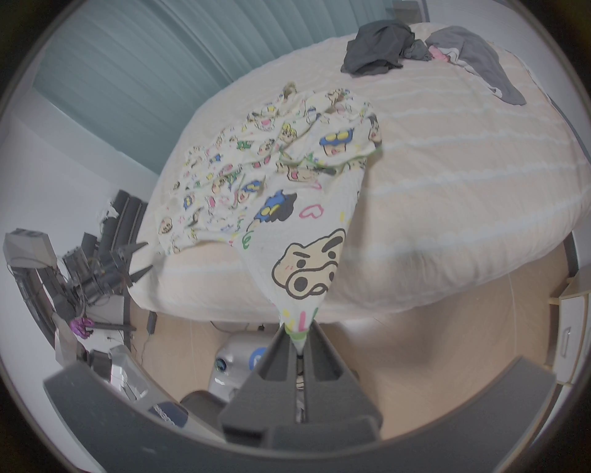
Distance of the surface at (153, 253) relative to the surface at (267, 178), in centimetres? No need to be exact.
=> 43 cm
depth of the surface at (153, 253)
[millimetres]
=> 380 mm
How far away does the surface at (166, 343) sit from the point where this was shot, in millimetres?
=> 827 mm
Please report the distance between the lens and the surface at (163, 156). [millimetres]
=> 1590 mm
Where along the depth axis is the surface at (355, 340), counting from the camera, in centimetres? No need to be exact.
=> 49 cm
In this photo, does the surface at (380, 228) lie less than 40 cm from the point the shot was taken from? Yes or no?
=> Yes
